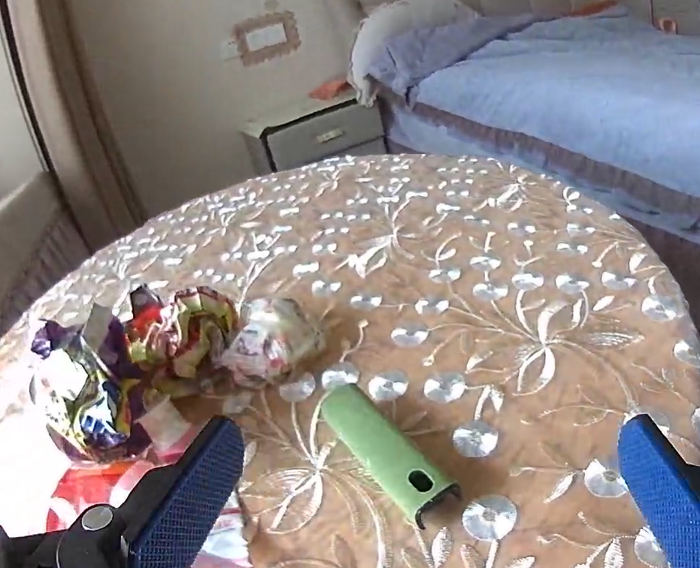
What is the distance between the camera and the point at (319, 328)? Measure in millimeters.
About 339 mm from the camera.
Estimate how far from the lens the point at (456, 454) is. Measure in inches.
It's about 8.6 in away.
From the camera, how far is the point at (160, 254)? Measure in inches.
Roughly 22.1 in.
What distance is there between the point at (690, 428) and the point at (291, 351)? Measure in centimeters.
Straight line: 23.3 cm.
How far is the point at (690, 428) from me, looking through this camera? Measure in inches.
That's 6.9 in.
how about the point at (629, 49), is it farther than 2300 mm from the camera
No
